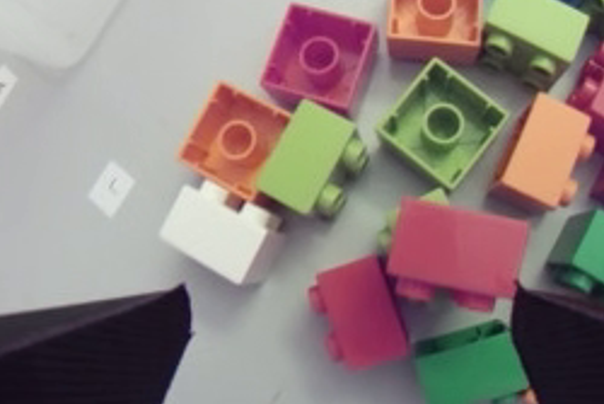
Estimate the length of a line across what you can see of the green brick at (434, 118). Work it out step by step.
True span ≈ 3.3 cm
Opposite edges: (404, 95), (478, 153)
Span in the image = √((478 - 404)² + (153 - 95)²) = 94 px
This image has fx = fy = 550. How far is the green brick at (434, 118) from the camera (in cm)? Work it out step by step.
Distance = focal length · true span / span in the image = 550 · 3.3 / 94 = 19.3 cm
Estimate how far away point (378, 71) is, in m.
0.200
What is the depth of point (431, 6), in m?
0.185
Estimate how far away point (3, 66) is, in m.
0.220
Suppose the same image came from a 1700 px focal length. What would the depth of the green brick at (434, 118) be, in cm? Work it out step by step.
Distance = focal length · true span / span in the image = 1700 · 3.3 / 94 = 59.7 cm
